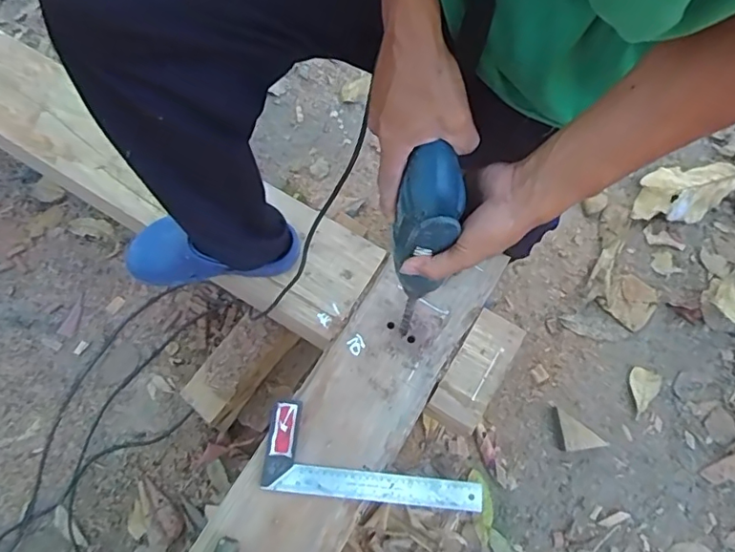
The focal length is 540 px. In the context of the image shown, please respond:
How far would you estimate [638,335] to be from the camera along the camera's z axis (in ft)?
3.916

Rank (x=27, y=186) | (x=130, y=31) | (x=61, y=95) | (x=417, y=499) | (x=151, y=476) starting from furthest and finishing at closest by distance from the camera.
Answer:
(x=27, y=186)
(x=151, y=476)
(x=61, y=95)
(x=417, y=499)
(x=130, y=31)

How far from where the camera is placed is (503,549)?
1.037 metres

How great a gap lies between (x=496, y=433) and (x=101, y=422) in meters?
0.810

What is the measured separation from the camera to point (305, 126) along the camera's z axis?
1.366m

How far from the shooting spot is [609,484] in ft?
3.553

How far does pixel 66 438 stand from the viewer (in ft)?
3.588

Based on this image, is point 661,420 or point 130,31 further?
point 661,420

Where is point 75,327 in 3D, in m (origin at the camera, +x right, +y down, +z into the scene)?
(-0.635, 0.111, 1.176)

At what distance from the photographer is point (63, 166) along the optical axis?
90.7 cm

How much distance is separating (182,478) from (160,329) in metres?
0.316

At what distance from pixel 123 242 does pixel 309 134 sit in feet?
1.690

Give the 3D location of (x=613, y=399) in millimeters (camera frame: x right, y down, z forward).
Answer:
(519, 261, 1141)

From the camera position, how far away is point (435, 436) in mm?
1113

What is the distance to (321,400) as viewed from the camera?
777mm

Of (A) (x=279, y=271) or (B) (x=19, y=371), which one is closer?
(A) (x=279, y=271)

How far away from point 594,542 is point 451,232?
2.930ft

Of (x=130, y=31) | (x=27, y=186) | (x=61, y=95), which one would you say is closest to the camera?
(x=130, y=31)

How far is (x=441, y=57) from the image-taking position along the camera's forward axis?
0.401m

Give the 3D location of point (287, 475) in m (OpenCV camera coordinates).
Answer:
(-0.108, 0.269, 0.731)

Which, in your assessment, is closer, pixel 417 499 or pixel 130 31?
pixel 130 31

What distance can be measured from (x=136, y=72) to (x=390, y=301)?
0.476m

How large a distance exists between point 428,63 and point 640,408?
1004mm
